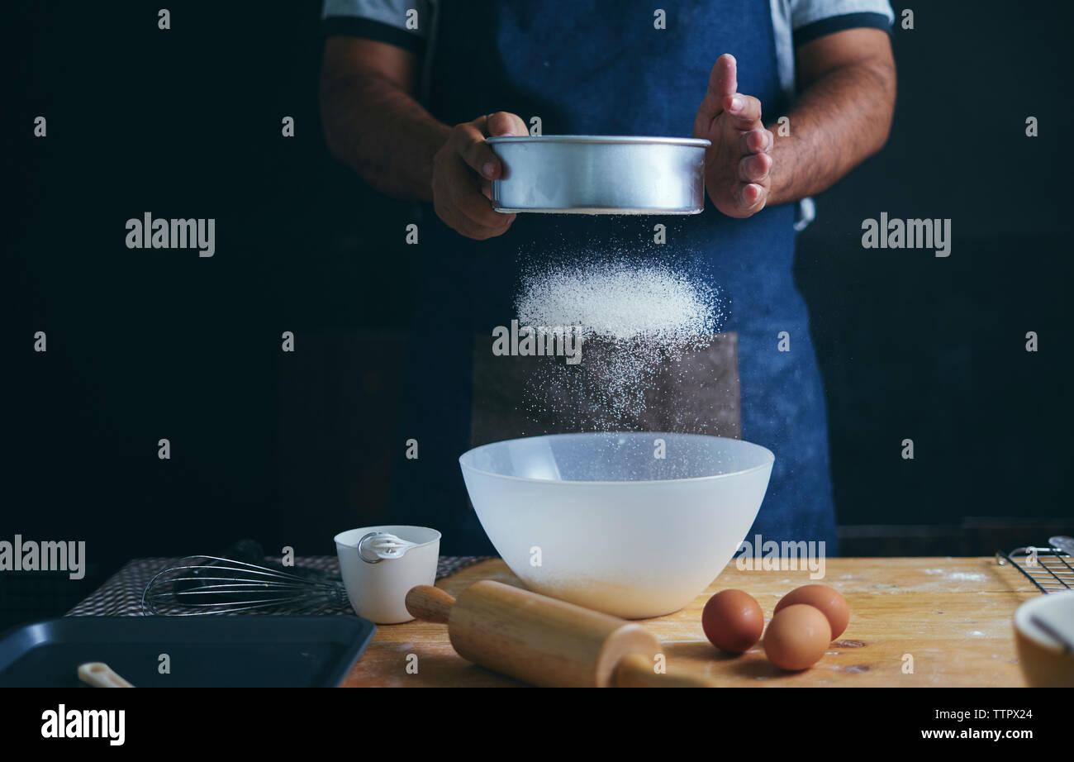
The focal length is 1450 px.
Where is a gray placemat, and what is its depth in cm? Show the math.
Pixel: (145, 569)
Opposite edges: (68, 614), (487, 555)
Size in pixels = √((487 − 68)² + (614 − 555)²) = 423 px
Actual size ≈ 37.4 cm
Distance from the camera = focal length × actual size ÷ size in pixels = 1450 × 37.4 ÷ 423 = 128.2 cm
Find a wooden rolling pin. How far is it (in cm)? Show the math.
Pixel: (546, 637)
Opposite edges: (406, 601), (711, 683)
Size in pixels = √((711 − 406)² + (683 − 601)²) = 316 px
Actual size ≈ 22.4 cm
Distance from the camera = focal length × actual size ÷ size in pixels = 1450 × 22.4 ÷ 316 = 102.8 cm
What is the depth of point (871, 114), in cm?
166.2
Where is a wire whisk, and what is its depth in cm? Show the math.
Pixel: (239, 588)
Opposite edges: (146, 588), (346, 592)
Size in pixels = √((346 − 146)² + (592 − 588)²) = 200 px
Actual size ≈ 17.2 cm
Distance from the camera = focal length × actual size ÷ size in pixels = 1450 × 17.2 ÷ 200 = 124.7 cm
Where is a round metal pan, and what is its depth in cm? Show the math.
Pixel: (600, 174)
Opposite edges: (494, 181), (702, 176)
Size in pixels = √((702 − 494)² + (181 − 176)²) = 208 px
Actual size ≈ 16.5 cm
Distance from the camera = focal length × actual size ÷ size in pixels = 1450 × 16.5 ÷ 208 = 115.0 cm
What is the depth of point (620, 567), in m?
1.14
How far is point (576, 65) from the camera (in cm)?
164.0
